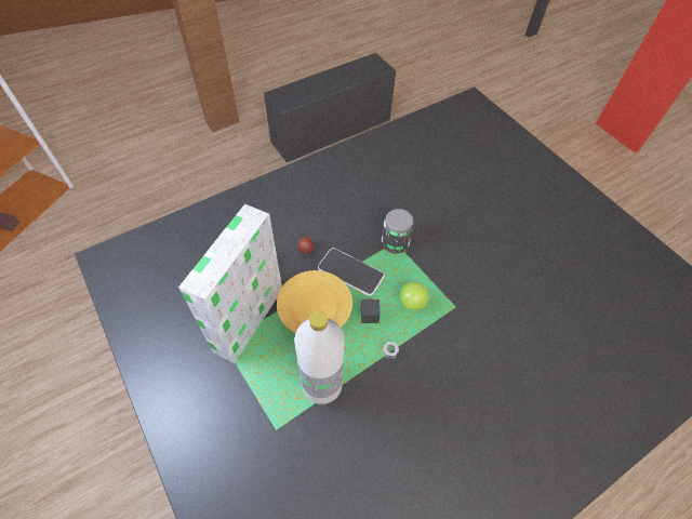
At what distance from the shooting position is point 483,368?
3.508ft

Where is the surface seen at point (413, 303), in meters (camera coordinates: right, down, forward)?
(0.156, 0.101, 1.099)

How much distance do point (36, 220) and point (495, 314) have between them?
2113mm

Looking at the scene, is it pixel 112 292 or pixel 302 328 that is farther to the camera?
pixel 112 292

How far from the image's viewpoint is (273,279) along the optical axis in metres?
1.083

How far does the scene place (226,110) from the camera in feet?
8.251

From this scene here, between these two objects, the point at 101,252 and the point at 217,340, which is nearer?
the point at 217,340

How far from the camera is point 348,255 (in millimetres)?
1218

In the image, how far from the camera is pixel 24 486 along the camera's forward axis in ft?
5.223

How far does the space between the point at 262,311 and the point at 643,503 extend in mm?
1475

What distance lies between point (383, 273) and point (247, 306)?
1.186 feet

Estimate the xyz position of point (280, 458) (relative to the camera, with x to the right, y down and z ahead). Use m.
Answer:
(-0.131, 0.398, 0.953)

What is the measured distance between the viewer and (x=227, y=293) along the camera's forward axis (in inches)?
35.09

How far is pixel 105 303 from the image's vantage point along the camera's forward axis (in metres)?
1.138

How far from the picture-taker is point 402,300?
1113 mm

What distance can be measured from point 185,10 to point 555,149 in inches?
76.29

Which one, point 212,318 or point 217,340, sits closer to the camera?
point 212,318
